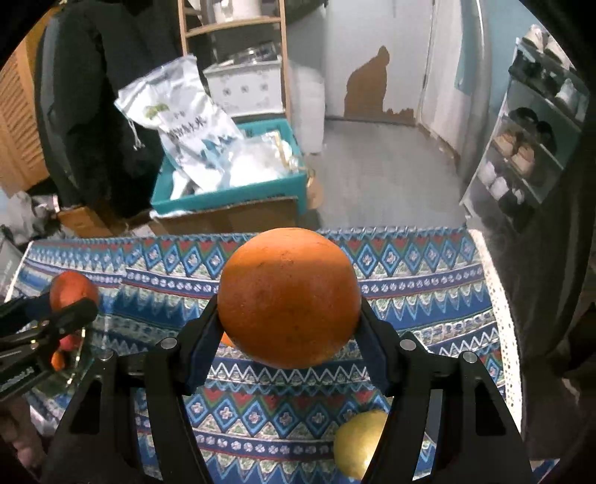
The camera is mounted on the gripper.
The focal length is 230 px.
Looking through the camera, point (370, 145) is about 120.7 centimetres away.
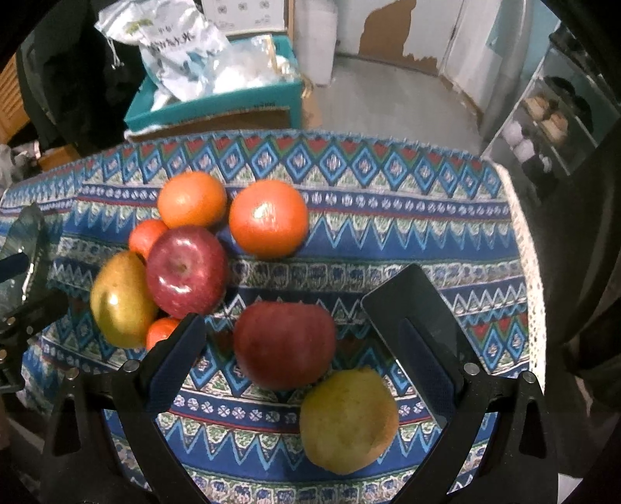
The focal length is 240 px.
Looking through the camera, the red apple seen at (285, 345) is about 13.1 centimetres away.
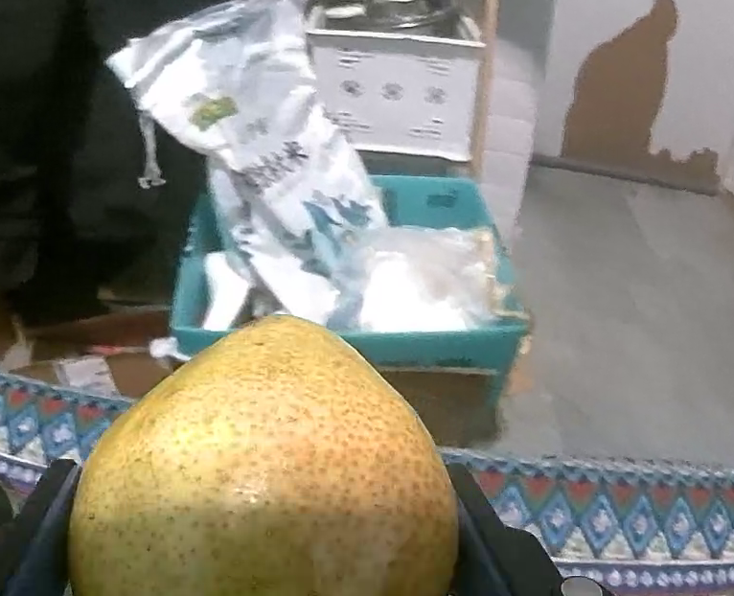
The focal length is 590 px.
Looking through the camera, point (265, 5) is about 56.2 centimetres away.
